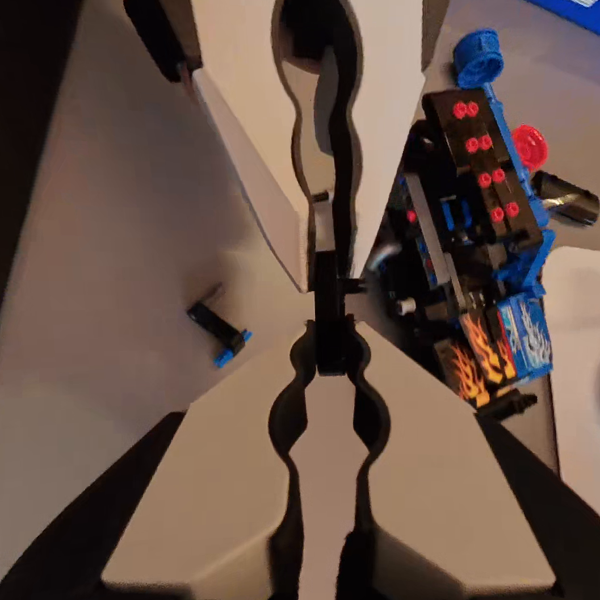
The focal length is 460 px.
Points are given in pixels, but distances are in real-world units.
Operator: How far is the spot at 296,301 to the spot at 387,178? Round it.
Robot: about 13 centimeters
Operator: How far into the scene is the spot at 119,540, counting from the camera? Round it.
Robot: about 7 centimeters
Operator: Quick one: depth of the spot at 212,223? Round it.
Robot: about 26 centimeters
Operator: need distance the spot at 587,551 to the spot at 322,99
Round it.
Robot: about 17 centimeters
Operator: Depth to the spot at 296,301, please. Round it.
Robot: about 26 centimeters
